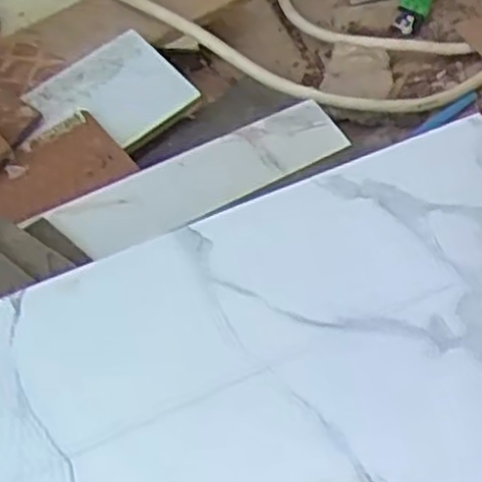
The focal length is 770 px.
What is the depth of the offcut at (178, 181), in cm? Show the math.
Opposite edges: (69, 238), (334, 122)
True size ≈ 17.5 cm
Size in the image = √((334 - 69)² + (238 - 122)²) = 289 px
Depth = focal length · true size / size in the image = 770 · 17.5 / 289 = 46.6 cm
